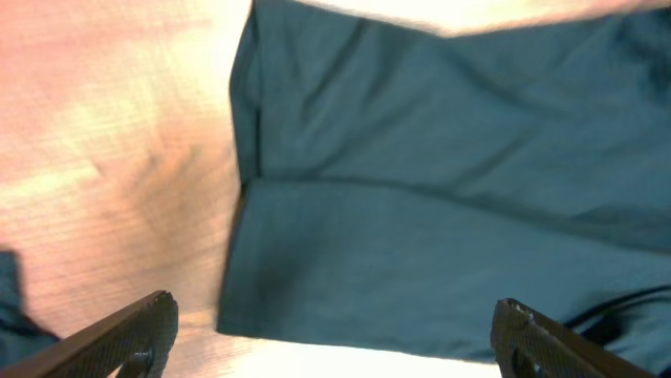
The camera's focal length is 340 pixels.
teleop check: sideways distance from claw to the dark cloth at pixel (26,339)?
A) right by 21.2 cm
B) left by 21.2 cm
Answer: B)
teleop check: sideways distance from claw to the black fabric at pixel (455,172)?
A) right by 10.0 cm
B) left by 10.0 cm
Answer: A)
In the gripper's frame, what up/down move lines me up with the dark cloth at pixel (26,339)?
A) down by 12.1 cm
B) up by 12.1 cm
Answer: A)
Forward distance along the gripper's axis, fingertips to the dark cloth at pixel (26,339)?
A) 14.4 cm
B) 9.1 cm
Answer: B)
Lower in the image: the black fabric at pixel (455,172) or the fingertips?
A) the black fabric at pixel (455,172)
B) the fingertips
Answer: B)
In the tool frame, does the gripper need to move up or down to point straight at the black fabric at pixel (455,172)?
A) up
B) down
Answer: B)
